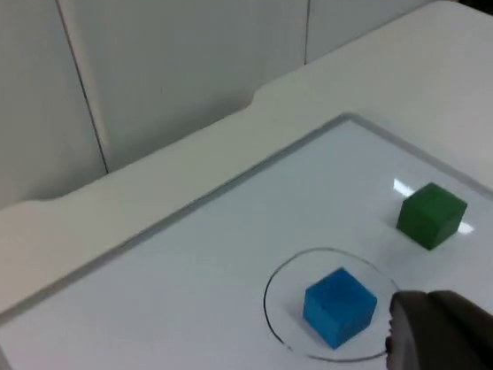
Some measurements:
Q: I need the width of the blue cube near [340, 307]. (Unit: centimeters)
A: 6.6 cm
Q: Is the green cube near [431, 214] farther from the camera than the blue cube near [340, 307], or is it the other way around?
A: The green cube
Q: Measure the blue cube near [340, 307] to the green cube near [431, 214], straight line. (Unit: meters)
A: 0.165 m
